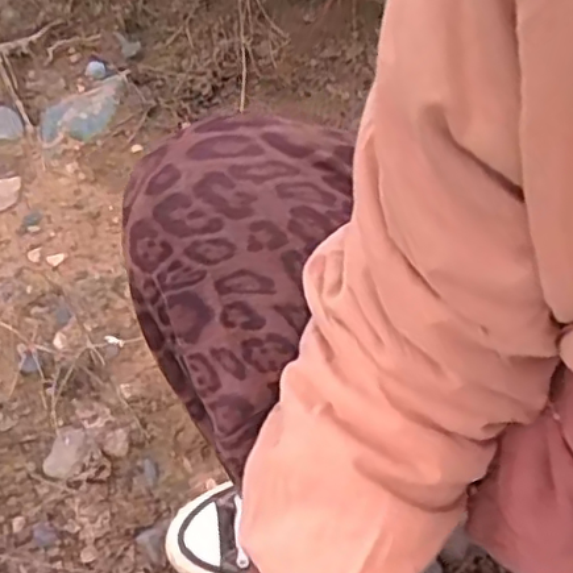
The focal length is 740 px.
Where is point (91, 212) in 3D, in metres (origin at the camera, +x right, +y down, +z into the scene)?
(-0.225, -0.085, 0.846)

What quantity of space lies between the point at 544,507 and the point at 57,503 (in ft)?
1.585

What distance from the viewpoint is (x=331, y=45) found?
102.0 cm

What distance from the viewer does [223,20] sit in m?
1.001

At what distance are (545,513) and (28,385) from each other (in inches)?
21.53

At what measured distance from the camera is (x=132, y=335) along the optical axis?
772 millimetres

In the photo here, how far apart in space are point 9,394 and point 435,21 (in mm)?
652

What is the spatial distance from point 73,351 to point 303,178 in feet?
1.504

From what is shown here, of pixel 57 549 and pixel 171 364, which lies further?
pixel 57 549

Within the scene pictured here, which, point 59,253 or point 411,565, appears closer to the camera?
point 411,565

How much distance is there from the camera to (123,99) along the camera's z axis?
93.2cm

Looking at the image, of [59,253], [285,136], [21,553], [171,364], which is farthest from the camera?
[59,253]

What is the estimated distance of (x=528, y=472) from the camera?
0.362m

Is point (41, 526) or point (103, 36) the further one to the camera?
point (103, 36)

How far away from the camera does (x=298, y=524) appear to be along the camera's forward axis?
35.3cm

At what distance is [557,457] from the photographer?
14.04 inches

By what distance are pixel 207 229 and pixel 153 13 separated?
0.771 meters

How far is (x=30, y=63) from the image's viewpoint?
37.69 inches

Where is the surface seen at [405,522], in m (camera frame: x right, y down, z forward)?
(0.054, 0.108, 0.347)

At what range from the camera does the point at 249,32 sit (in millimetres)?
998

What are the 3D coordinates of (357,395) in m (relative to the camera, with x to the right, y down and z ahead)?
(0.032, 0.050, 0.346)

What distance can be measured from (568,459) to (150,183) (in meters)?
0.242

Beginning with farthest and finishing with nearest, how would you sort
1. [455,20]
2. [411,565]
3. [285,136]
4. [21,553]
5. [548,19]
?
[21,553]
[285,136]
[411,565]
[455,20]
[548,19]
